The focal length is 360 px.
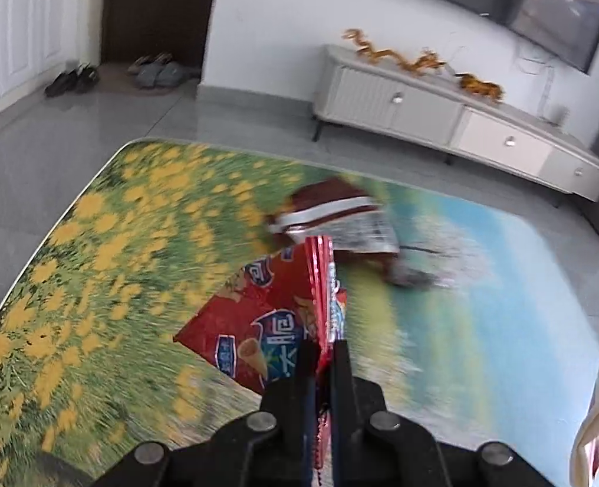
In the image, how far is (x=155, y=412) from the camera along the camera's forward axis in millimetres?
183

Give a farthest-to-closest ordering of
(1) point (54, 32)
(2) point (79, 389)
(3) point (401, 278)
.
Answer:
(1) point (54, 32)
(3) point (401, 278)
(2) point (79, 389)

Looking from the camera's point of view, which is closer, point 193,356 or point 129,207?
point 193,356

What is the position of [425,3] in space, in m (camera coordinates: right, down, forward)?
(0.562, -1.117, 1.334)

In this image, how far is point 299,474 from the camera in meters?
0.064

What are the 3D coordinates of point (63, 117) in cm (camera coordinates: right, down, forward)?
(-114.5, -61.2, 140.3)

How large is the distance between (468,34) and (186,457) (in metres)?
1.911

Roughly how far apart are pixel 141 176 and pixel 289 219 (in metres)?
0.173

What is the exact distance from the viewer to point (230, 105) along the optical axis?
68.40 inches

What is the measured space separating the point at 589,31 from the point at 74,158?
2536 mm

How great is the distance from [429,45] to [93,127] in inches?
62.43

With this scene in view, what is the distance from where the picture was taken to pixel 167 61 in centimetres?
197.0

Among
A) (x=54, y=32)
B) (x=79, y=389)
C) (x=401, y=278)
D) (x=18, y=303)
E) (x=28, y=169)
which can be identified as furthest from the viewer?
(x=54, y=32)

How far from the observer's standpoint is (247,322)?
0.128 m

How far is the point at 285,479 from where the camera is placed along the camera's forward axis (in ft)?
0.208

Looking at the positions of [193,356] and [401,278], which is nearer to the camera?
[193,356]

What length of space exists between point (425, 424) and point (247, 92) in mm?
1761

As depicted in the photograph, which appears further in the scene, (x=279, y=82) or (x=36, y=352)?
(x=279, y=82)

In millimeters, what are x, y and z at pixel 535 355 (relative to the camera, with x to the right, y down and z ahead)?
(212, 100, 266)

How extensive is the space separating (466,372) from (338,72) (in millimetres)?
1362

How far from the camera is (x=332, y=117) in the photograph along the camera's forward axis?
148.3 cm

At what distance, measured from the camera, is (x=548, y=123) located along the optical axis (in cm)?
166.1

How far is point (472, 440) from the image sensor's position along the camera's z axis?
200mm
